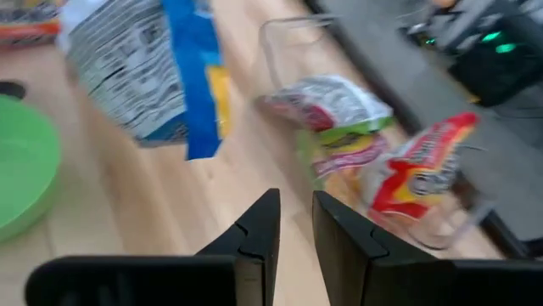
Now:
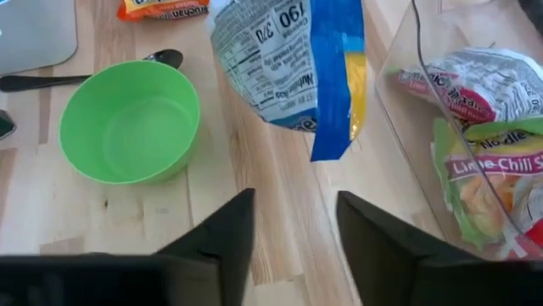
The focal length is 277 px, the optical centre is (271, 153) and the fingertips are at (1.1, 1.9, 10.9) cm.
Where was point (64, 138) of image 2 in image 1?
out of view
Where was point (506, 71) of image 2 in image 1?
[337, 90]
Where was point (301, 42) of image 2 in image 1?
[166, 56]
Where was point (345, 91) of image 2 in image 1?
[210, 97]
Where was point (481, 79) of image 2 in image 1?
[322, 97]
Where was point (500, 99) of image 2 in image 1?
[336, 110]
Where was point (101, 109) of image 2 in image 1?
out of view
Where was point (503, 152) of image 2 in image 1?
[346, 150]
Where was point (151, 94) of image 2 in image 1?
out of view
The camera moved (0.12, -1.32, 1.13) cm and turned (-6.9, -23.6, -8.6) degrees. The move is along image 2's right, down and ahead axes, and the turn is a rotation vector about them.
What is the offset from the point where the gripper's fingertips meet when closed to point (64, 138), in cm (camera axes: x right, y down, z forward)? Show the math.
In image 1: out of view, so can't triangulate
Depth: about 23.0 cm
Right of the camera: about -17.4 cm
Down from the camera: about -1.3 cm
From the fingertips = (right, down, depth) - fingertips = (-17.4, -1.3, 23.0) - (1.1, 1.9, 10.9) = (-18.5, -3.2, 12.1) cm
Between the fingers? no
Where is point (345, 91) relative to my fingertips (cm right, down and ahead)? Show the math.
In image 1: (210, 97)
Lens distortion: small
Corrected for the turn = (210, 97) rotated by (6.9, 23.6, 8.6) degrees = (337, 61)
Parallax in y = 61 - 91 = -30 px
Pixels from centre = 61 - 153 = -92 px
Depth = (focal length * move down - pixels from centre * move ahead) / parallax = (277 * (-1.32) - (-92) * 1.13) / (-30) = (-365.64 - (-103.96)) / (-30) = -261.68 / (-30) = 8.7 cm
Right of the camera = (x - centre x) * depth / focal length = (345 - 271) * 8.7 / 277 = 2.3 cm
Down from the camera = (y - centre y) * depth / focal length = (91 - 153) * 8.7 / 277 = -1.9 cm
From the fingertips = (right, down, depth) - fingertips = (2.3, -1.9, 8.7) - (1.1, 1.9, 10.9) = (1.2, -3.8, -2.2) cm
Between the fingers? no
